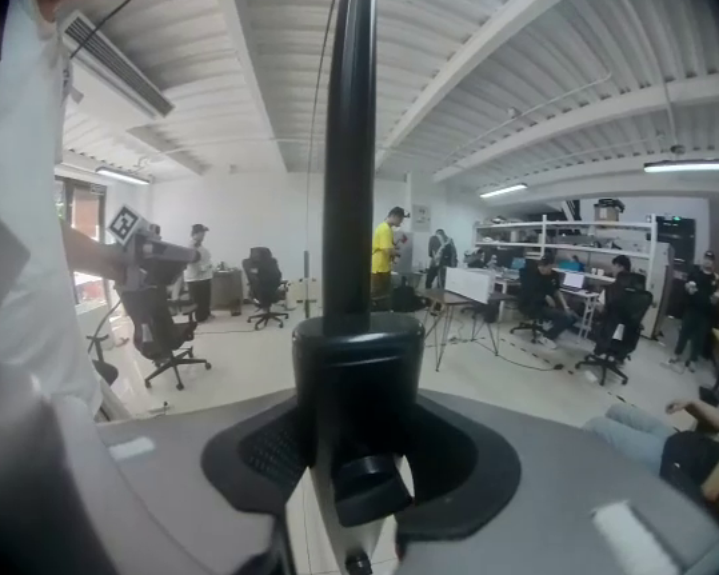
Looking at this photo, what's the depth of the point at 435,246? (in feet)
About 10.9 ft.
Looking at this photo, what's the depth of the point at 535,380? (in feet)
About 4.9 ft.
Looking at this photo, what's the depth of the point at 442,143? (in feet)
About 8.5 ft.
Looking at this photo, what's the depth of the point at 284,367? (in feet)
About 6.1 ft.
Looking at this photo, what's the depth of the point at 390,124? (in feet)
About 7.5 ft.
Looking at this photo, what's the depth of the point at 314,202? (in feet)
About 12.4 ft.
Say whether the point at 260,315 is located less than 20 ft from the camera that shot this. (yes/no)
Yes.
